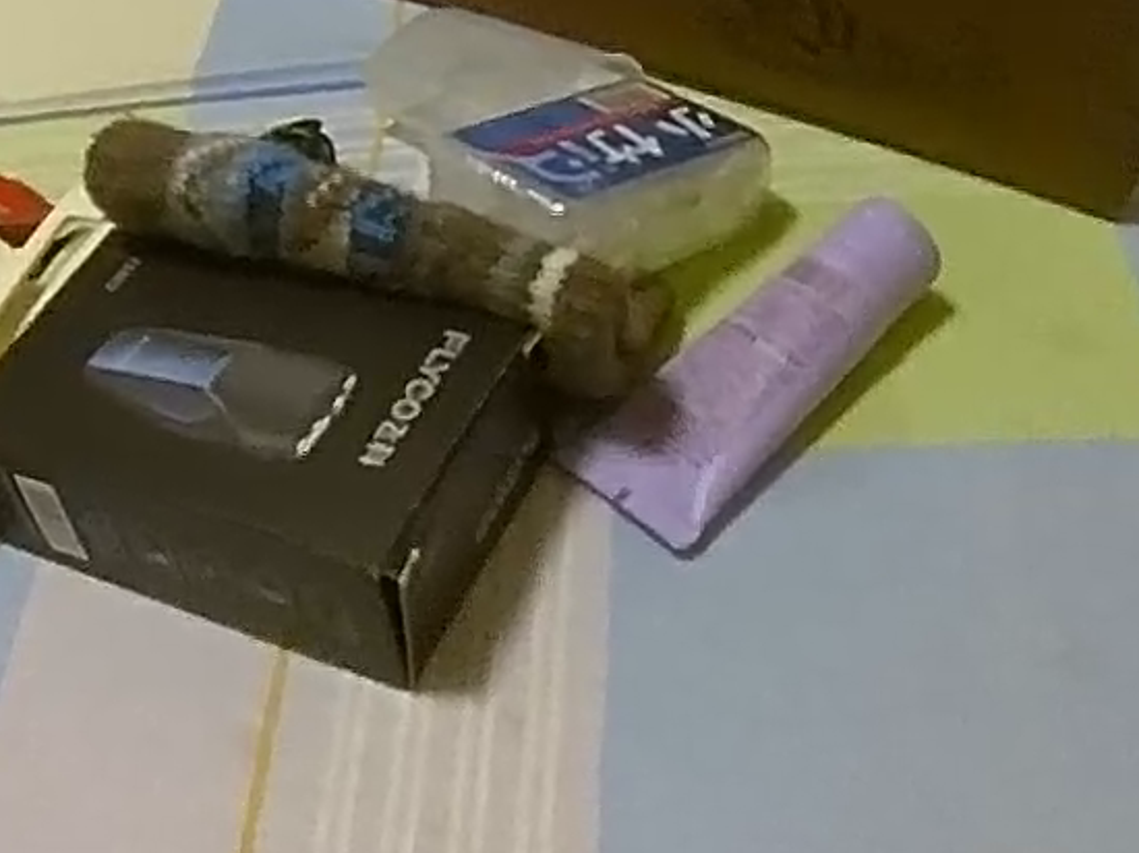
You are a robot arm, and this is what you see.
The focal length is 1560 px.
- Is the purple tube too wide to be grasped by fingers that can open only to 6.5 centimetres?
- nope
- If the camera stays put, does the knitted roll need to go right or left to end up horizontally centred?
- right
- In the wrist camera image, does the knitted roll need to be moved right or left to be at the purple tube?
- right
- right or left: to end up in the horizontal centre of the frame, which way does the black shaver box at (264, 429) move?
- right
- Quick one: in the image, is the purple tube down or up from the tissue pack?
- down
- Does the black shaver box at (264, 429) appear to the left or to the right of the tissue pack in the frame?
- left
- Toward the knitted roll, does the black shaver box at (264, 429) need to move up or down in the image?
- up
